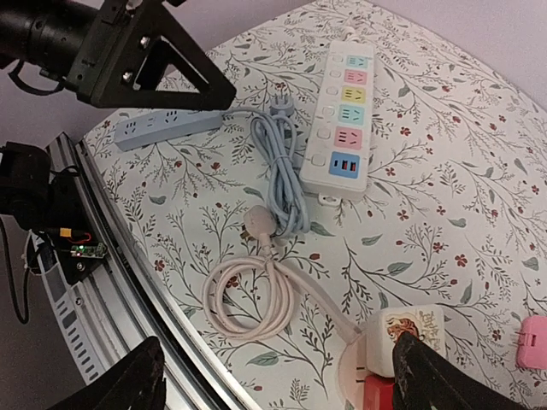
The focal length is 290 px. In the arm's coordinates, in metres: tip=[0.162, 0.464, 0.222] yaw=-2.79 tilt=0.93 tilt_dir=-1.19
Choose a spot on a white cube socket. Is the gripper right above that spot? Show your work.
White cube socket: pixel (381, 346)
Spot straight below the gripper: (287, 351)
Offset right in the picture ≈ 0.074 m
Offset up in the picture ≈ -0.002 m
Picture right, in the arm's axes = (cos(yaw), sin(yaw)) = (cos(-2.79), sin(-2.79)) = (-0.939, -0.344)
Picture up, in the arm's axes = (-sin(yaw), cos(yaw)) = (0.344, -0.939)
Move = offset right × picture right + offset up × picture up = 0.074 × (-0.939, -0.344) + (-0.002) × (0.344, -0.939) = (-0.070, -0.024) m
Target = tip + move = (0.162, 0.464) + (-0.070, -0.024) = (0.092, 0.440) m
Length of the move = √((-0.070)² + (-0.024)²) = 0.074 m
Lined up (within 0.02 m)? 0.074 ≥ 0.02, so no
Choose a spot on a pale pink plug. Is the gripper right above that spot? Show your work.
Pale pink plug: pixel (258, 220)
Spot straight below the gripper: (287, 351)
Offset right in the picture ≈ -0.025 m
Offset up in the picture ≈ 0.134 m
Picture right, in the arm's axes = (cos(yaw), sin(yaw)) = (cos(-2.79), sin(-2.79)) = (-0.939, -0.344)
Picture up, in the arm's axes = (-sin(yaw), cos(yaw)) = (0.344, -0.939)
Move = offset right × picture right + offset up × picture up = -0.025 × (-0.939, -0.344) + 0.134 × (0.344, -0.939) = (0.070, -0.117) m
Target = tip + move = (0.162, 0.464) + (0.070, -0.117) = (0.232, 0.347) m
Length of the move = √(0.070² + (-0.117)²) = 0.136 m
Lined up (within 0.02 m)? 0.136 ≥ 0.02, so no
